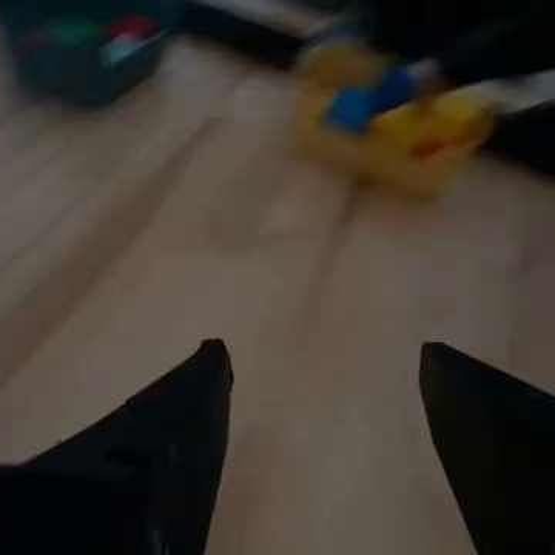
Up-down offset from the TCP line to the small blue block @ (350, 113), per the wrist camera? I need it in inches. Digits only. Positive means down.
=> -1.8
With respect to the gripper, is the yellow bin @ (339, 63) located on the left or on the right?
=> right
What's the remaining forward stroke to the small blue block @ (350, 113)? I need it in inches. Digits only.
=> 12.3
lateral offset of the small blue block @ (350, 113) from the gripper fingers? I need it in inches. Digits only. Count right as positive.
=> +1.5
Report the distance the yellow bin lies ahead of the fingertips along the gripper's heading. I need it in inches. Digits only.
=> 14.7
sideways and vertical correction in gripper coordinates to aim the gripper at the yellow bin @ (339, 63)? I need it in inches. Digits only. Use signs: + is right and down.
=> (+1.3, -3.4)
